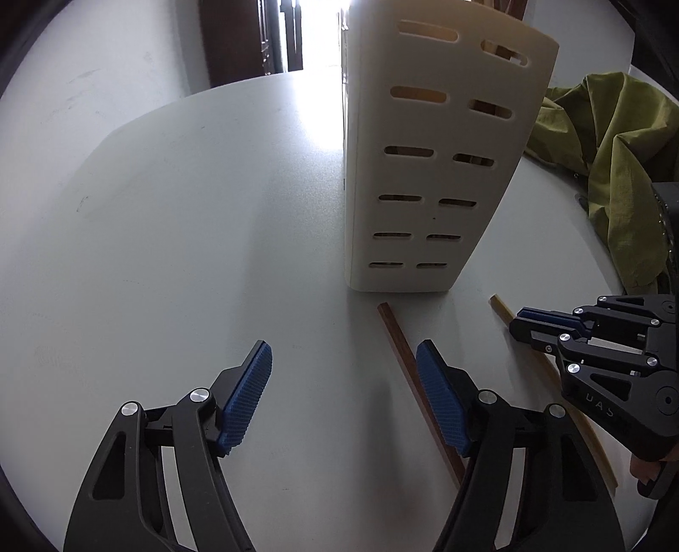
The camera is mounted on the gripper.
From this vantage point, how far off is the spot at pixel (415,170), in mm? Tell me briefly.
It's 93 mm away.
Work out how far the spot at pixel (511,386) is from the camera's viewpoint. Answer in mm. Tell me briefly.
Estimated at 137 mm.
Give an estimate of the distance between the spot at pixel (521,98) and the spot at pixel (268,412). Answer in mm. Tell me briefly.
The distance is about 192 mm.
